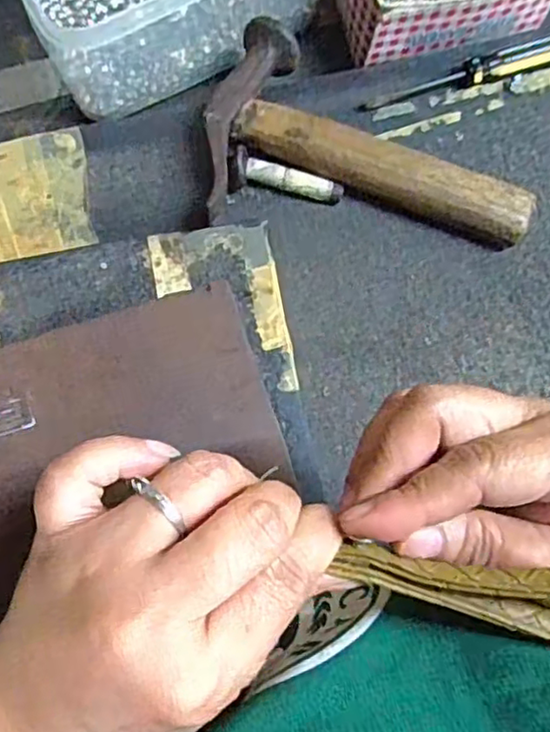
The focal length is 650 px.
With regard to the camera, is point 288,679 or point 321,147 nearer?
point 288,679

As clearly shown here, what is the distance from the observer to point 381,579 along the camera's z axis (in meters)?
0.19

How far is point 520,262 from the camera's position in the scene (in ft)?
1.35

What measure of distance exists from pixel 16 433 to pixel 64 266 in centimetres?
9.8

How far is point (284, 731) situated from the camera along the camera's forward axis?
17.9cm

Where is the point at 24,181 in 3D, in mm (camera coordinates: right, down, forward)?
(-155, -114, 399)

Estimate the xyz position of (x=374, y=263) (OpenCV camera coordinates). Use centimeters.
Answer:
(5.9, -6.1, 40.5)

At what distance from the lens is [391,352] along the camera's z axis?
39.2cm

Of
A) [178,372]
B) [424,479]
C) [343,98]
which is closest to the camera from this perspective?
[424,479]

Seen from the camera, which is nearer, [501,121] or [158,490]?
[158,490]

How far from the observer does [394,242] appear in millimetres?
409

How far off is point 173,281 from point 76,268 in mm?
53

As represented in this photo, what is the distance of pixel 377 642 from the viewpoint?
211 mm

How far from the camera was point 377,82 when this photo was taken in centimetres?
44.1

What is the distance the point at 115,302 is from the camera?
0.35 metres

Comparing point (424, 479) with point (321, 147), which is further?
point (321, 147)

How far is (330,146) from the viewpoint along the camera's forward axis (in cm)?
39.8

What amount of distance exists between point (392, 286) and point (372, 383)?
0.199 feet

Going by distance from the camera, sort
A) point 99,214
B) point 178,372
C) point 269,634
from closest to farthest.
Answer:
1. point 269,634
2. point 178,372
3. point 99,214

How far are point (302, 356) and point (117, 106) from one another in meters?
0.21

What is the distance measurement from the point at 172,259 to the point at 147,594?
0.23 meters

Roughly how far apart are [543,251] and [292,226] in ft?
0.50

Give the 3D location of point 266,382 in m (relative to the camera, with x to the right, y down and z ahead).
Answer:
(-0.005, 0.009, 0.342)
